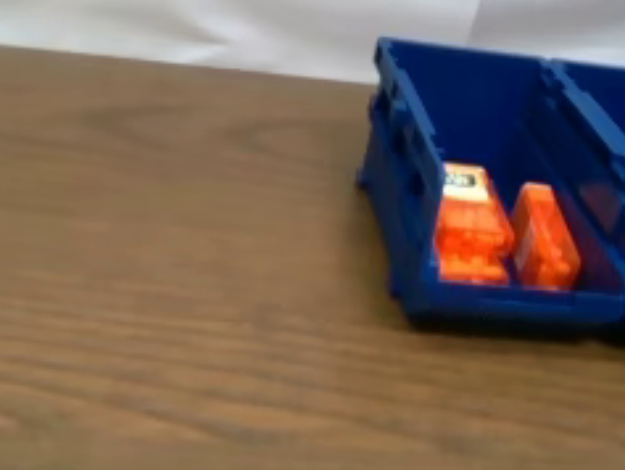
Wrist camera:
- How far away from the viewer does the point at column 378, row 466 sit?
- 0.334 m
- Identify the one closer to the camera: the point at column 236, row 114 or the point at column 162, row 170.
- the point at column 162, row 170
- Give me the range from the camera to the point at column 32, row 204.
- 0.440 m
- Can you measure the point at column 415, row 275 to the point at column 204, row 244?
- 0.110 m
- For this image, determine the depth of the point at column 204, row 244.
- 0.438 m
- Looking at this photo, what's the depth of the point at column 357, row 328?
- 0.404 m
